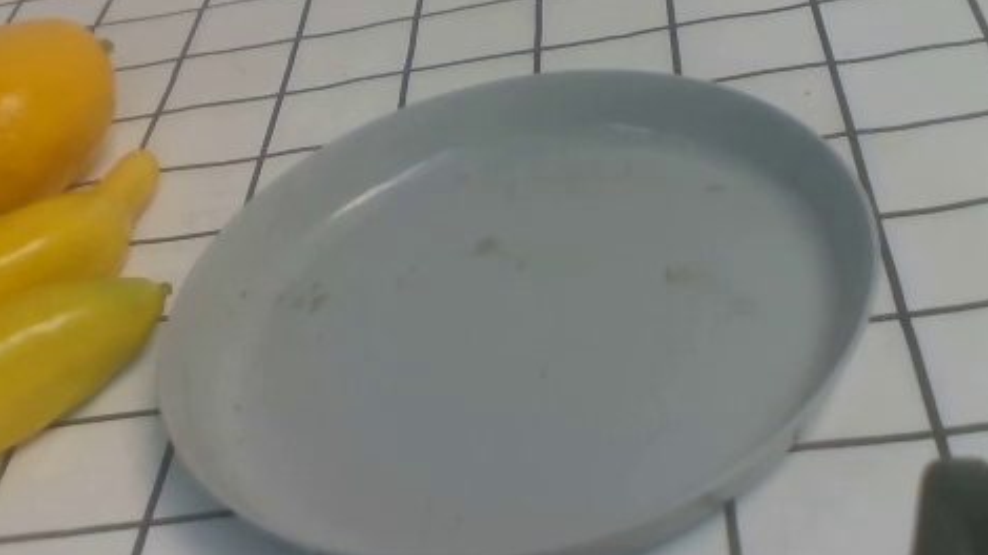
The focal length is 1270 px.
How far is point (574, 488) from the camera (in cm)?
30.8
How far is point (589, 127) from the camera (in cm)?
41.3
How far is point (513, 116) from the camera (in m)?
0.419
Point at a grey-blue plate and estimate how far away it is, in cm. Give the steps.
Pixel: (785, 419)
Opposite edges: (161, 401), (876, 257)
Apparent span = √((876 − 161)² + (401 − 257)²) = 729 px
Real span ≈ 19.1 cm
Distance = focal length × real span ÷ apparent span = 1270 × 19.1 ÷ 729 = 33.3 cm
